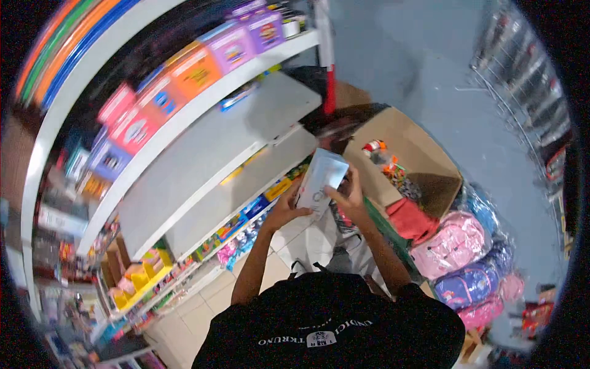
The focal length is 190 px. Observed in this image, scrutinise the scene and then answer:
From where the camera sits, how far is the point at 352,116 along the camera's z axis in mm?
910

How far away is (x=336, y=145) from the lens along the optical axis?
1033 mm

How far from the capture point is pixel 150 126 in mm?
273

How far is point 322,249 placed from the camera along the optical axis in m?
1.366

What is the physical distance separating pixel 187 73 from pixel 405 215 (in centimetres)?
78.5

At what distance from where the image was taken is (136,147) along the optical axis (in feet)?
0.907

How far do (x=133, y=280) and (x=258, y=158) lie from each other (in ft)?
3.132

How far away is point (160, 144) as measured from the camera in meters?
0.319

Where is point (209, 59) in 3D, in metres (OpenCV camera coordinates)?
(-0.142, -0.229, 0.258)

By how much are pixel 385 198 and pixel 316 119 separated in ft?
1.844

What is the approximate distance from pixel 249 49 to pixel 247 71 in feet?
0.178

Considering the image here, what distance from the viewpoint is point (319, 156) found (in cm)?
39.4

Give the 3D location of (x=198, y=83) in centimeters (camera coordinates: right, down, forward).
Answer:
(-16.5, -19.1, 28.0)

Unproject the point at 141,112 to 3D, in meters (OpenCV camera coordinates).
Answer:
(-0.262, -0.133, 0.240)

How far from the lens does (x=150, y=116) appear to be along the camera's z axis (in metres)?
0.259

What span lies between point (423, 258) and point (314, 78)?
43.05 inches

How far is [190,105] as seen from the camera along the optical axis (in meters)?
0.304

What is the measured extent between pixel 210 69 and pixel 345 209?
0.399 meters
